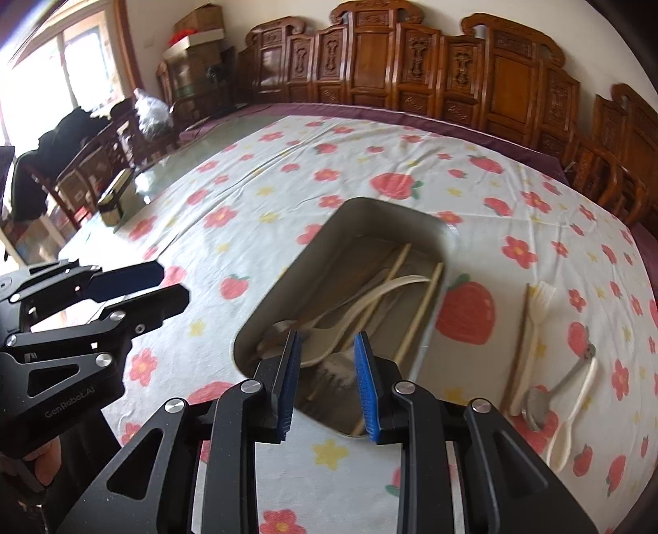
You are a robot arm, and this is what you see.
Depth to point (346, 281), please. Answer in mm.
Looks like 257 mm.

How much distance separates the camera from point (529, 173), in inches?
It's roughly 15.5 in from the lens.

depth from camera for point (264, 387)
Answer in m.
Maybe 0.079 m.

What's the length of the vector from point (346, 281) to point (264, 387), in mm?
Approximately 186 mm.

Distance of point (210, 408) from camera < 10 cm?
yes

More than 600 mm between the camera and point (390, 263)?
no

